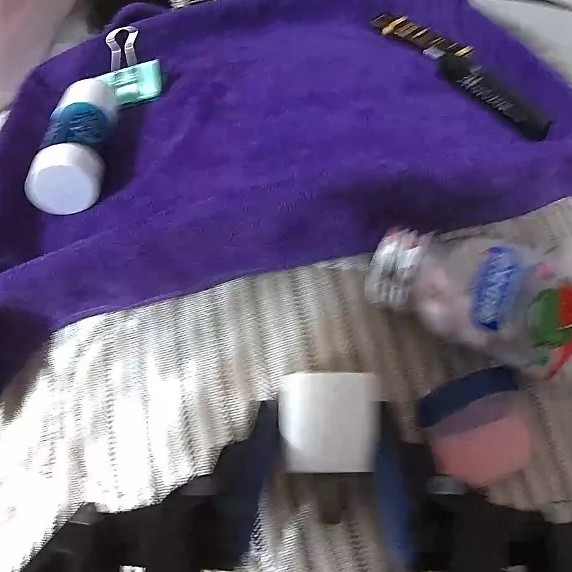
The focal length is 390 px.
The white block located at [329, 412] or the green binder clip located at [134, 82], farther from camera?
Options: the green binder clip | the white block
the green binder clip
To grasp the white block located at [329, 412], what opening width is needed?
2.8 centimeters.
